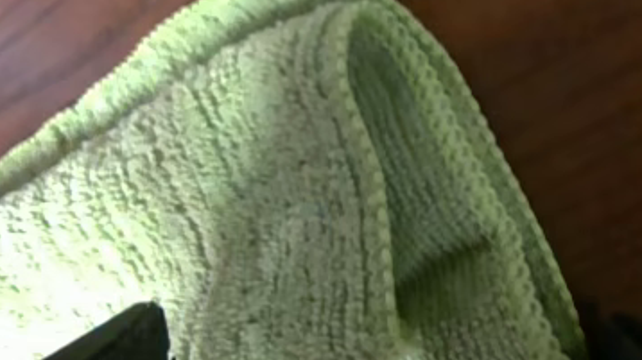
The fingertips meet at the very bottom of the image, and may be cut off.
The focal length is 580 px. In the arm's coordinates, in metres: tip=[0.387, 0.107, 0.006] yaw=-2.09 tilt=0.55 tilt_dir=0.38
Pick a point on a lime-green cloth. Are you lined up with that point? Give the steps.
Lime-green cloth: at (268, 187)
Spot straight below the gripper: (379, 355)
Offset right in the image ≈ -0.020 m
Offset up in the image ≈ 0.027 m
Image right, in the arm's axes = (cos(yaw), sin(yaw)) = (cos(-2.09), sin(-2.09)) = (-0.496, -0.868)
Image up, in the arm's axes = (-sin(yaw), cos(yaw)) = (0.868, -0.496)
Move = offset right · image right + offset up · image up = -0.020 · (-0.496, -0.868) + 0.027 · (0.868, -0.496) = (0.033, 0.004) m
New position = tip + move = (0.387, 0.107) + (0.033, 0.004) = (0.420, 0.111) m
Distance to move = √(0.033² + 0.004²) = 0.033 m
Lined up (within 0.02 m)? 0.033 ≥ 0.02, so no
